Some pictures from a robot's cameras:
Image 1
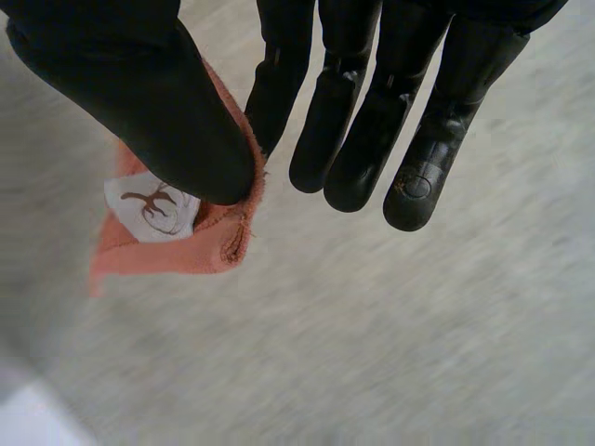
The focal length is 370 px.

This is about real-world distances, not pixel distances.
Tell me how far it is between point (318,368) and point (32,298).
About 44.5 centimetres
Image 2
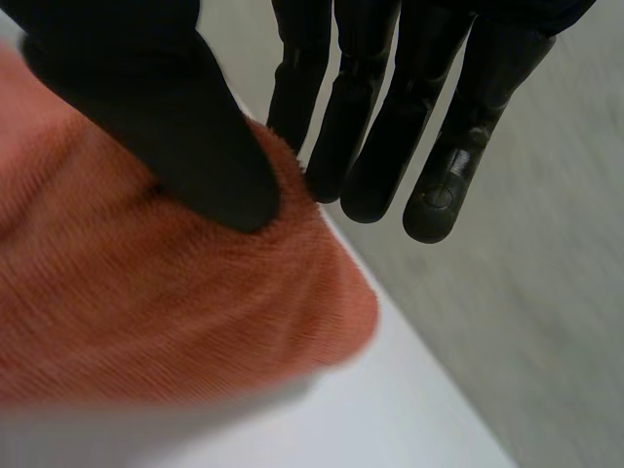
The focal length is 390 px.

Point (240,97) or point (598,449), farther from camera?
Point (240,97)
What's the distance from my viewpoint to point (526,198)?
About 54.3 centimetres
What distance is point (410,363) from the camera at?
About 53.5 centimetres
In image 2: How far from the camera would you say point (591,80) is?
About 50.9 centimetres
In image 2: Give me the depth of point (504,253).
About 55.6 centimetres
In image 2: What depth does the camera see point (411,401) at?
About 48.1 centimetres
